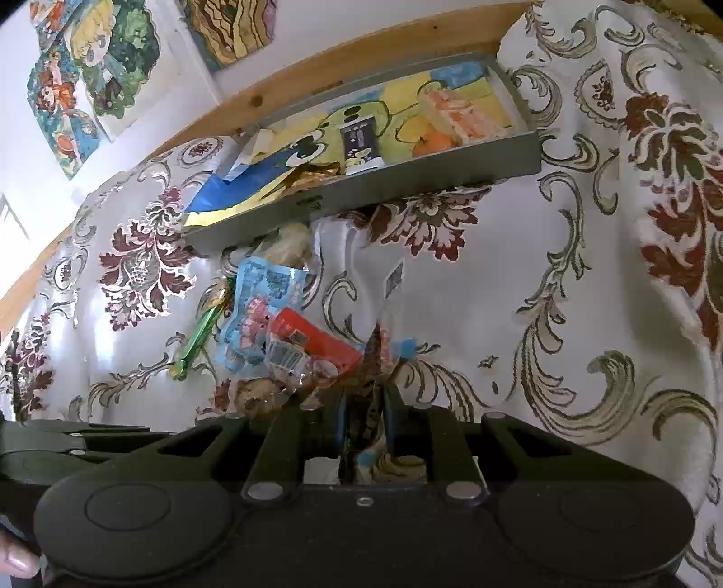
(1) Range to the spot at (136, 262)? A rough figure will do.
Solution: I'd say 35 cm.
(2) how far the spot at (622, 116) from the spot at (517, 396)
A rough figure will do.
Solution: Close to 19 cm.
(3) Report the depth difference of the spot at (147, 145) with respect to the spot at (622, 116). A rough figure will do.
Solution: The spot at (147, 145) is 41 cm farther back.
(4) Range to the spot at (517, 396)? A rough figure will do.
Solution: It's about 16 cm away.
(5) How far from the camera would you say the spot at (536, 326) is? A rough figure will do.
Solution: It's 18 cm away.
